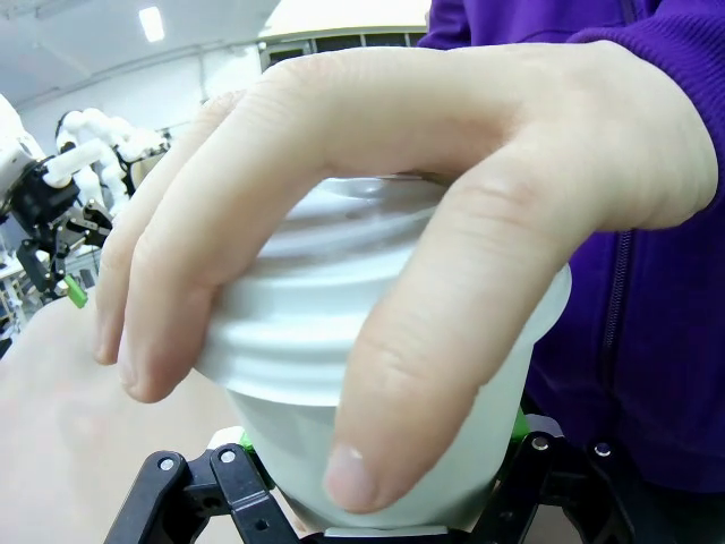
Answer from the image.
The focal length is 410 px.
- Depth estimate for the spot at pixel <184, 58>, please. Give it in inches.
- 198.8 inches
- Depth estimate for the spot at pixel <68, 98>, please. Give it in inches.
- 178.8 inches
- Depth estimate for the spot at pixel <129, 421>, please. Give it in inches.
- 13.2 inches
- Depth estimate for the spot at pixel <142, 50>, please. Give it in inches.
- 171.2 inches
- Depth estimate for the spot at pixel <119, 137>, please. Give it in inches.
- 78.0 inches
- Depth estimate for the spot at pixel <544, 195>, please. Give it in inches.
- 2.3 inches
